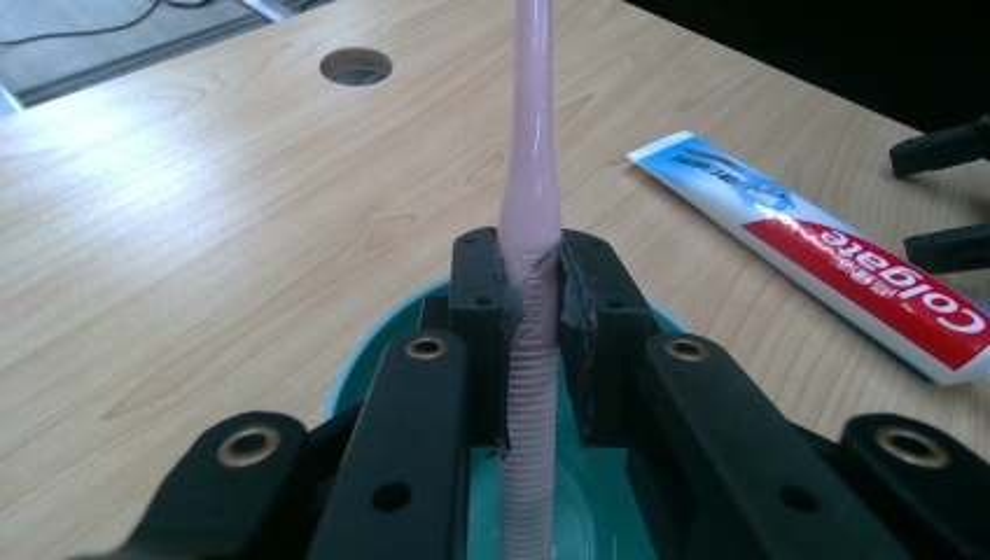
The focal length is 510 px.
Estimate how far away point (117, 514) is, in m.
0.17
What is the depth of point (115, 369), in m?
0.20
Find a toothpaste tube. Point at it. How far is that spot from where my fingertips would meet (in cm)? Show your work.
Where the fingertips would meet: at (540, 289), depth ~ 11.2 cm
Toothpaste tube: at (916, 316), depth ~ 22.3 cm
Ahead = object depth - fingertip depth = 22.3 - 11.2 = 11.1 cm
Right of the fingertips ~ 17.7 cm
Down from the fingertips ~ 1.4 cm
Total distance = sqrt(ahead**2 + right**2 + down**2) = sqrt(11.1**2 + 17.7**2 + 1.4**2) = 20.9 cm
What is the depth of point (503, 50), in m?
0.38
